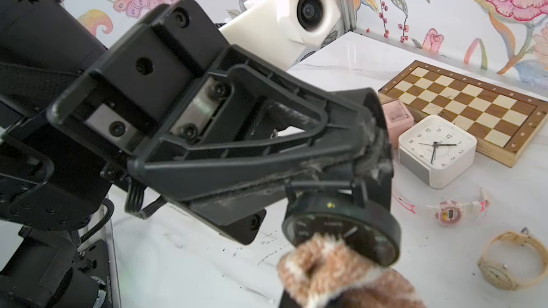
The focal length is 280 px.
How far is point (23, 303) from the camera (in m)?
0.29
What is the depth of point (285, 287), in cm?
8.0
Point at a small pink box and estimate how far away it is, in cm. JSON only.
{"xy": [400, 121], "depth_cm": 44.1}
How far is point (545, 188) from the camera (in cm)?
36.5
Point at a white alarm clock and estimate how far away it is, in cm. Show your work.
Pixel: (436, 146)
Edge pixels: (416, 175), (455, 125)
Apparent size = sqrt((455 - 416)^2 + (175 - 125)^2) = 63 px
Physical size ≈ 9.7 cm
Depth = focal length * physical size / apparent size = 280 * 9.7 / 63 = 43.1 cm
